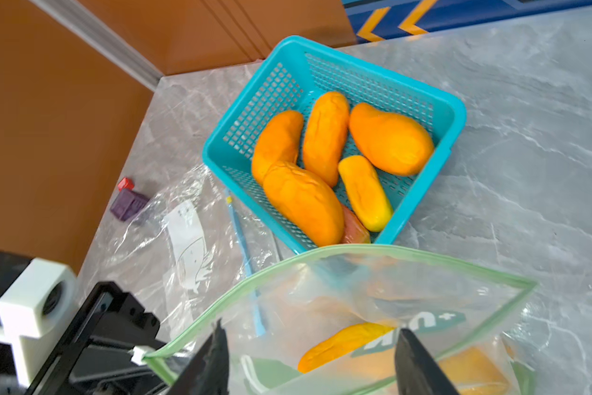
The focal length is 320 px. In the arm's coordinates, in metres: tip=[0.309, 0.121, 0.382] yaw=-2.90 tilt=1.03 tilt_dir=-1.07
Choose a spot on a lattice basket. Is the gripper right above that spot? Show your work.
Lattice basket: at (453, 118)
Going straight down, the gripper lands at: (430, 354)
Error right in the picture ≈ 0.074 m
Error up in the picture ≈ 0.234 m
Picture right, in the arm's axes = (cos(yaw), sin(yaw)) = (cos(-2.90), sin(-2.90)) = (-0.971, -0.239)
Picture up, in the arm's axes = (-sin(yaw), cos(yaw)) = (0.239, -0.971)
Move = error right × picture right + error up × picture up = 0.074 × (-0.971, -0.239) + 0.234 × (0.239, -0.971) = (-0.016, -0.245) m
Target = tip + move = (0.309, 0.121) + (-0.016, -0.245) = (0.293, -0.124) m
Distance to move = √((-0.016)² + (-0.245)²) = 0.246 m
Lined up (within 0.02 m)? 0.246 ≥ 0.02, so no
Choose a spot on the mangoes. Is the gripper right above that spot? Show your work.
Mangoes: at (390, 139)
Going straight down, the gripper lands at: (430, 354)
Error right in the picture ≈ -0.006 m
Error up in the picture ≈ 0.243 m
Picture right, in the arm's axes = (cos(yaw), sin(yaw)) = (cos(-2.90), sin(-2.90)) = (-0.971, -0.239)
Picture up, in the arm's axes = (-sin(yaw), cos(yaw)) = (0.239, -0.971)
Move = error right × picture right + error up × picture up = -0.006 × (-0.971, -0.239) + 0.243 × (0.239, -0.971) = (0.064, -0.235) m
Target = tip + move = (0.309, 0.121) + (0.064, -0.235) = (0.373, -0.114) m
Distance to move = √(0.064² + (-0.235)²) = 0.244 m
Lined up (within 0.02 m)? 0.244 ≥ 0.02, so no
